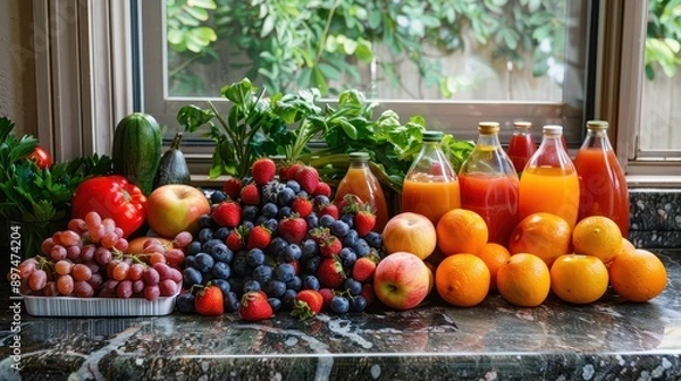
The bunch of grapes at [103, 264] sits 1.74 metres from the camera.
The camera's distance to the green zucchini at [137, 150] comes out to 1.90 metres.
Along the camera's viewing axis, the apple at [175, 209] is 1.83 metres out.
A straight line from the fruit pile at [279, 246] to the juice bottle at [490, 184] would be 0.30 metres long.
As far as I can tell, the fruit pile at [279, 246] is 1.77 metres from the camera.
